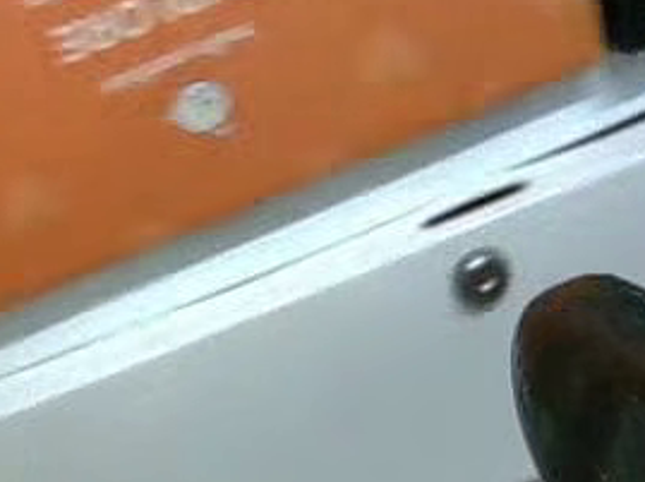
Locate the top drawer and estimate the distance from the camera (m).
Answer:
(370,396), 0.395 m

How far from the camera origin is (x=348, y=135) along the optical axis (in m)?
0.363

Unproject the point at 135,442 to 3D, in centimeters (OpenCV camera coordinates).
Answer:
(-7.2, 7.8, 37.1)

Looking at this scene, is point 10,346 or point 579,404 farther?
point 10,346

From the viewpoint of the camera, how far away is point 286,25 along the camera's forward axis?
0.334m

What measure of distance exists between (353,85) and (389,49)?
17mm

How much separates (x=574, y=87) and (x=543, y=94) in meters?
0.012

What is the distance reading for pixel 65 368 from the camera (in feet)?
1.151

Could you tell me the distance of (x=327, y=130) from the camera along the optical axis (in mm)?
359

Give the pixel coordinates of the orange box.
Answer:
[133,37]

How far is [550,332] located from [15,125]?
0.259m

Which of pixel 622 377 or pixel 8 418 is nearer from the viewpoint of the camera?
pixel 622 377

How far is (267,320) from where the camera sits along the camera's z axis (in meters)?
0.365

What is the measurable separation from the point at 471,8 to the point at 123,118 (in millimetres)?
128

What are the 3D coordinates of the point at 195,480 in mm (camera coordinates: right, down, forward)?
(-51, 96, 386)

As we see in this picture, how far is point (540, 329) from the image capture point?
0.321ft

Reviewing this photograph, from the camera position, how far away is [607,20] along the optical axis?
14.86 inches

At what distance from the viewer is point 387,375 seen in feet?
1.289
